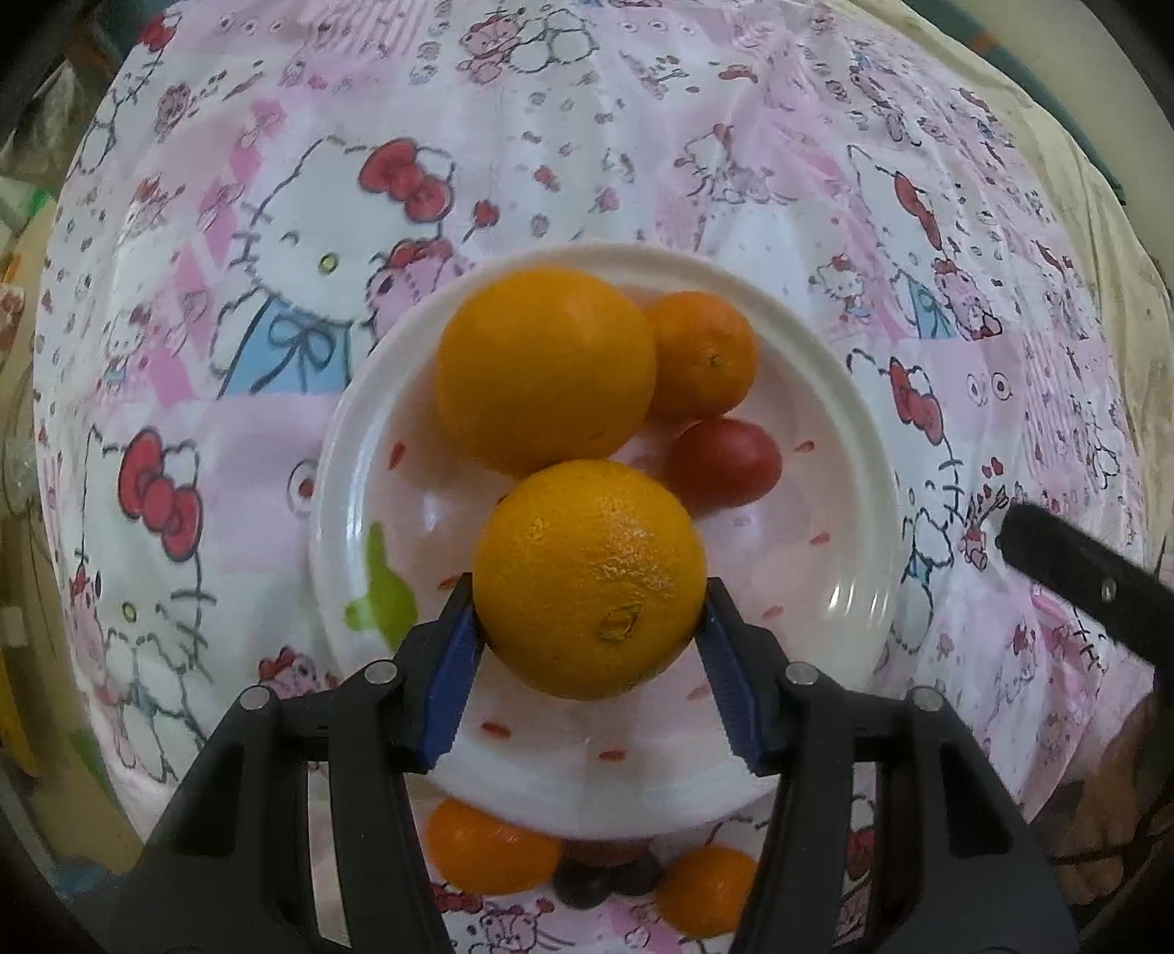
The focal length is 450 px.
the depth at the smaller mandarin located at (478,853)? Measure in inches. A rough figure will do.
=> 4
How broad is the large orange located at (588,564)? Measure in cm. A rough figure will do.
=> 5
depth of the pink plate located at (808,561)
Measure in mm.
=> 155
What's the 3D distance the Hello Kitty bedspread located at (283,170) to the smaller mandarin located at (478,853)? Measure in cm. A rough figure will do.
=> 27
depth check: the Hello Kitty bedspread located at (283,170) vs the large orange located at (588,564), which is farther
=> Hello Kitty bedspread
